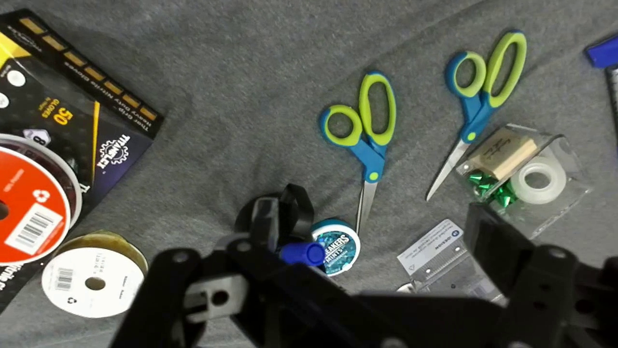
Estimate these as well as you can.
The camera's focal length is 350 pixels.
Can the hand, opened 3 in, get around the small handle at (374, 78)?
yes
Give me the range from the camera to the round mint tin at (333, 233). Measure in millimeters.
424 mm
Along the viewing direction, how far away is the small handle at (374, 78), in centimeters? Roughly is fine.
36 cm
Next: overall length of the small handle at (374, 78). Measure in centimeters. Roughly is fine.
8 cm
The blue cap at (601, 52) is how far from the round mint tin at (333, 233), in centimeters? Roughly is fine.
37 cm
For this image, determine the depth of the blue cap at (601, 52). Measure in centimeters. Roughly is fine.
40 cm
